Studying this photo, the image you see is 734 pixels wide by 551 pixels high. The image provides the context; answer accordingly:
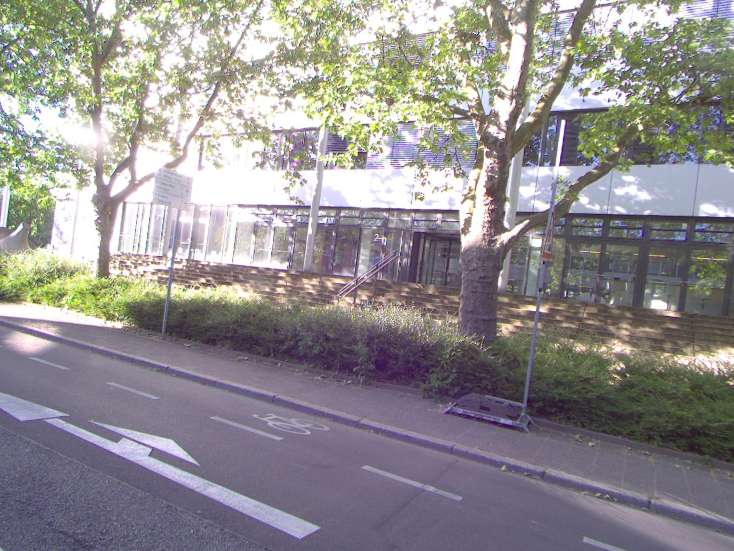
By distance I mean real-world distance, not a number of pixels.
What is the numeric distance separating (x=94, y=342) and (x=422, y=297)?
10177 mm

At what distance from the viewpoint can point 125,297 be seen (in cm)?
1216

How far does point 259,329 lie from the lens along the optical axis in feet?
33.9

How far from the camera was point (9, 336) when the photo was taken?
9.44 metres

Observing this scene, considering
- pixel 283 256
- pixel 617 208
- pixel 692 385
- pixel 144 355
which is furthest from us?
pixel 283 256

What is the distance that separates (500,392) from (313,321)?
11.8 ft

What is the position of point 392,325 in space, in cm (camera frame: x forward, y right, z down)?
(901, 42, 83)

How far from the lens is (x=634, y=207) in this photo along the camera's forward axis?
1915 cm

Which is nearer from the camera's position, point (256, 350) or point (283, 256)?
point (256, 350)

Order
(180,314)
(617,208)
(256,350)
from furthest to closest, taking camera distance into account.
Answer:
1. (617,208)
2. (180,314)
3. (256,350)

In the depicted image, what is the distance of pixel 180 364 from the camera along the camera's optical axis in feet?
28.6

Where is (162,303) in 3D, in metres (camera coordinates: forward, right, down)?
(11.82, -4.82, 0.64)

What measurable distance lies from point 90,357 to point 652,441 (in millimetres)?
8711

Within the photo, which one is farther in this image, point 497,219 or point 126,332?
point 126,332

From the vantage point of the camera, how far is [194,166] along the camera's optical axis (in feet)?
95.3

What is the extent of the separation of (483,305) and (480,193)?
181cm

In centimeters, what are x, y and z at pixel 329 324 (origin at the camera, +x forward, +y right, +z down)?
(995, -73, 91)

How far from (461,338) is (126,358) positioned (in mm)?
5798

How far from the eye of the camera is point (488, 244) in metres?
8.85

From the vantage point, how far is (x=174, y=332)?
1115cm

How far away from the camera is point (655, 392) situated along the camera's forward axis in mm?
7739

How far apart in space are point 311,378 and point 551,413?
151 inches

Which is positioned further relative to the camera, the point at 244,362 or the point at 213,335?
the point at 213,335
